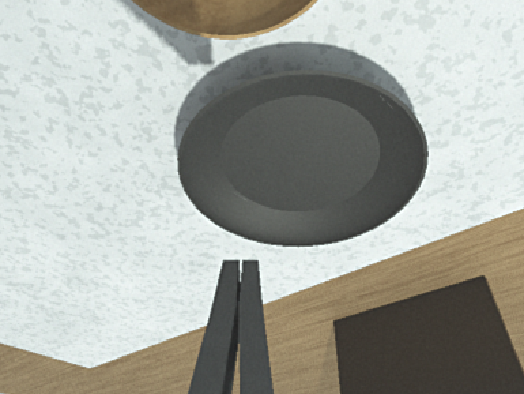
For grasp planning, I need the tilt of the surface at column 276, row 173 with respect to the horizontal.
Approx. 0 degrees.
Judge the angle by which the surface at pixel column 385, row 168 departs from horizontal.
Approx. 28 degrees.
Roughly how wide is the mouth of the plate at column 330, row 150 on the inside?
Approx. 151 mm.
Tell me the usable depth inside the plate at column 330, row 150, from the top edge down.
Approx. 16 mm.
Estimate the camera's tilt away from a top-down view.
Approx. 49 degrees.
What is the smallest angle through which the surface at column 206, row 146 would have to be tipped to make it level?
Approx. 30 degrees.
